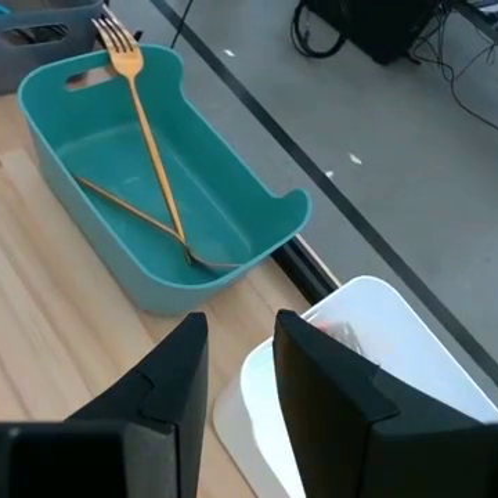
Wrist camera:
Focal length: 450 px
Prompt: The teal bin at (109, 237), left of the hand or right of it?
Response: left

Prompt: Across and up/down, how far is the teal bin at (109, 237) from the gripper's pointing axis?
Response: 2.7in left, 1.3in down

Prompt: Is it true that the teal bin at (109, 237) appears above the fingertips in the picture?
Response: yes

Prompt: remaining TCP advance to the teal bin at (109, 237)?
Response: roughly 6.7in

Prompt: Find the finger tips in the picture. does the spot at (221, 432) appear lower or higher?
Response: lower

